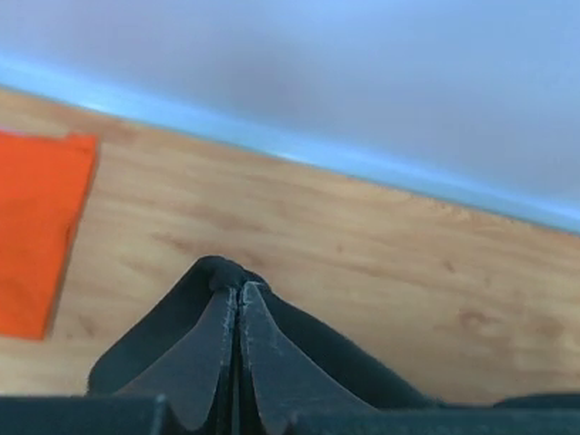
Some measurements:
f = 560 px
1. I want to know how far point <348, 24> is from the camera.
Approximately 50.7 cm.
2. For this image, determine the depth of point <559, 50>.
Approximately 51.7 cm.
3. What's the camera's distance to point <145, 296>?
Approximately 57.7 cm.
4. How much distance separates the camera from point <94, 304>?
Approximately 55.4 cm.
5. Of point <246, 198> and point <557, 90>, which sits deeper in the scene?
Point <246, 198>.
6. From the camera's point of view, is point <515, 93> more than 34 cm away?
Yes.
7. How far from point <94, 304> is point <348, 24>?
Approximately 36.9 cm.
8. Give the 3D distance separating point <145, 296> and point <559, 50>.
Approximately 46.1 cm.
